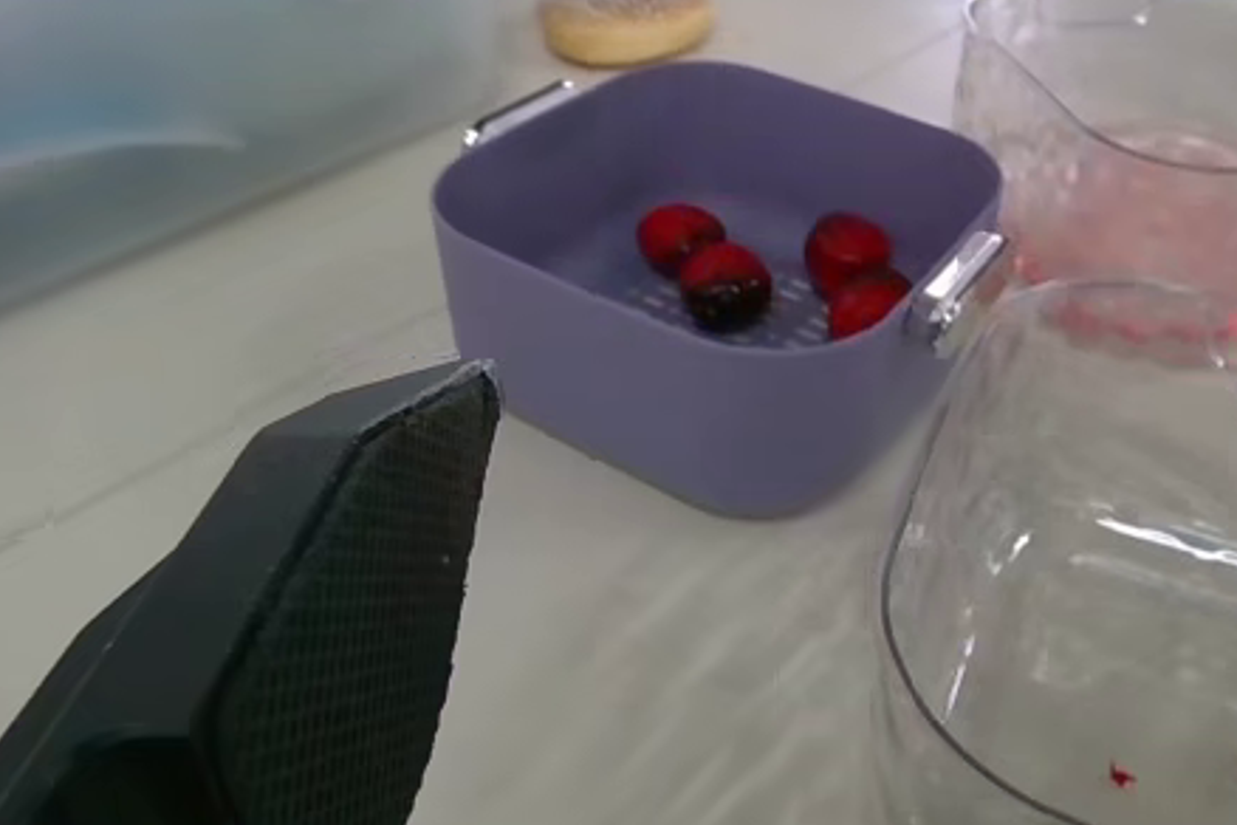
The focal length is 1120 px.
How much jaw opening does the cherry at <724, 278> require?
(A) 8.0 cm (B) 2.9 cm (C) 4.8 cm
(B) 2.9 cm

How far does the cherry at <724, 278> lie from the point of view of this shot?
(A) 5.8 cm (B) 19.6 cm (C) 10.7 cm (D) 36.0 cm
(D) 36.0 cm

